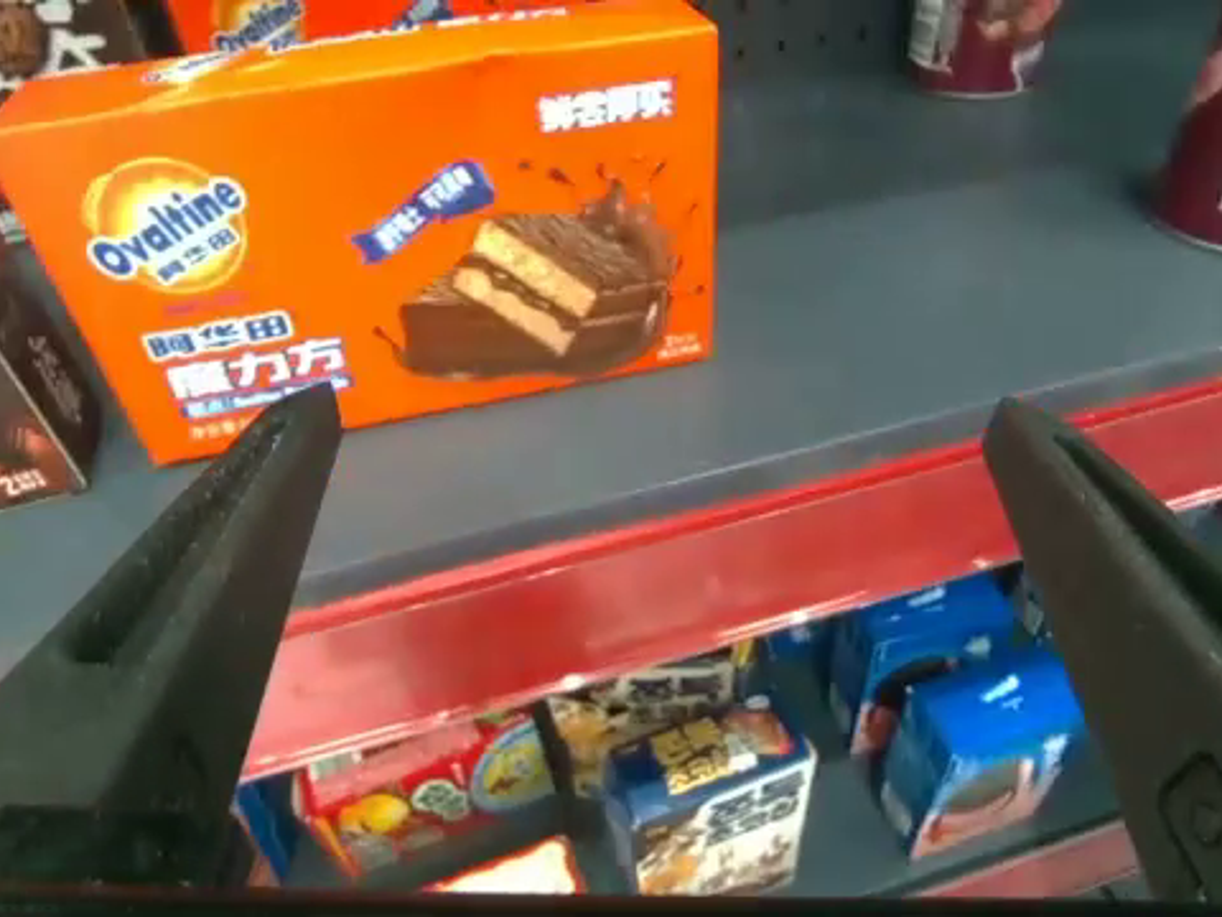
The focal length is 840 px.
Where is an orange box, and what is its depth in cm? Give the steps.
Position in the image: (388, 215)
Opposite edges: (53, 277), (713, 183)
Apparent span = √((713 − 53)² + (277 − 183)²) = 667 px
Real span ≈ 17.2 cm
Distance from the camera = focal length × real span / apparent span = 840 × 17.2 / 667 = 21.7 cm
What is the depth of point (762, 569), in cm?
23.3
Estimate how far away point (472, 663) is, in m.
0.221
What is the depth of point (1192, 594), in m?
0.089
